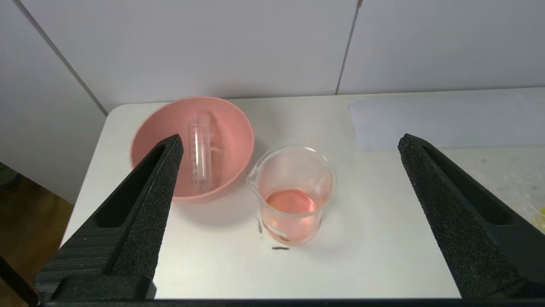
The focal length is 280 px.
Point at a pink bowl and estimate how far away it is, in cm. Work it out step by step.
Position in the image: (162, 124)
Edges: (151, 114), (240, 175)
Size in pixels = √((240 − 151)² + (175 − 114)²) = 108 px
Real size ≈ 14.0 cm
Distance = focal length × real size / size in pixels = 280 × 14.0 / 108 = 36.3 cm
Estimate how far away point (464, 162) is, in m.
0.392
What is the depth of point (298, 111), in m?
0.455
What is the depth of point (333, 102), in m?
0.462
